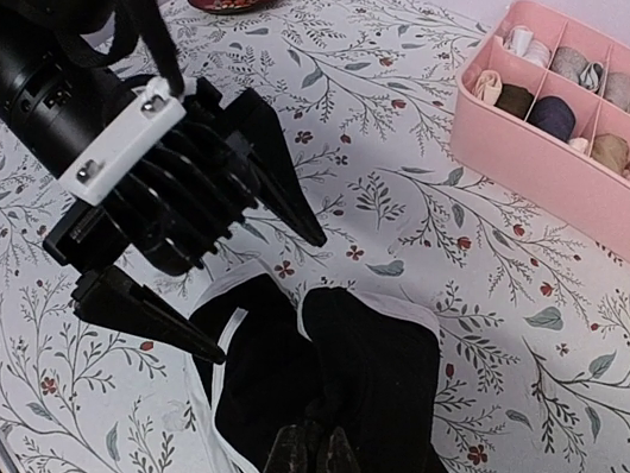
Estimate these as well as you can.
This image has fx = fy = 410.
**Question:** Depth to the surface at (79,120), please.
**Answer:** 6 inches

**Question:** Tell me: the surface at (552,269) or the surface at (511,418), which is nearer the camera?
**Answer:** the surface at (511,418)

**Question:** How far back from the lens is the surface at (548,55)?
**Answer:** 14 inches

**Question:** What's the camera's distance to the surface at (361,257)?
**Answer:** 12 inches

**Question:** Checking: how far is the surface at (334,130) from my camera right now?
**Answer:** 15 inches

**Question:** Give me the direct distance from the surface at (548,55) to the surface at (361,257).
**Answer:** 12 inches

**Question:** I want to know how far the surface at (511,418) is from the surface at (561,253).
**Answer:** 6 inches

